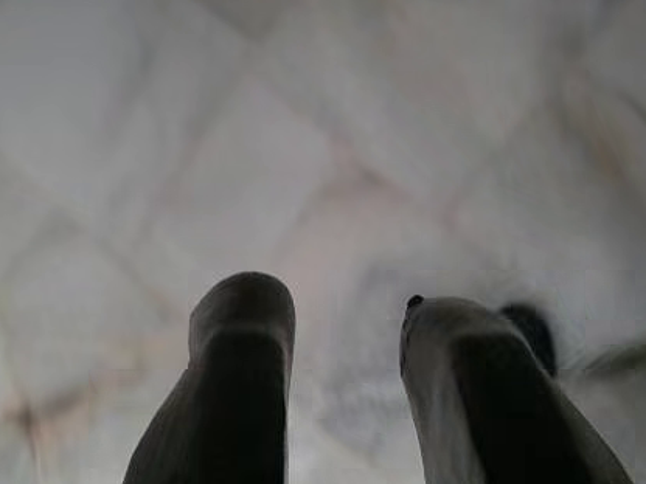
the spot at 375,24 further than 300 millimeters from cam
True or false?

True

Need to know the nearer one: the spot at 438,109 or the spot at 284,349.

The spot at 284,349

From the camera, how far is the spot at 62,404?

702 millimeters

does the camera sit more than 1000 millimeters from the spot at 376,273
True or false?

False

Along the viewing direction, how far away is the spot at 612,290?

626 millimeters

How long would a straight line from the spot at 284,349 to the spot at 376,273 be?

577 millimeters

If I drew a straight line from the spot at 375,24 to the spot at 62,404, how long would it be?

542 millimeters

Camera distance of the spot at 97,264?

704 millimeters

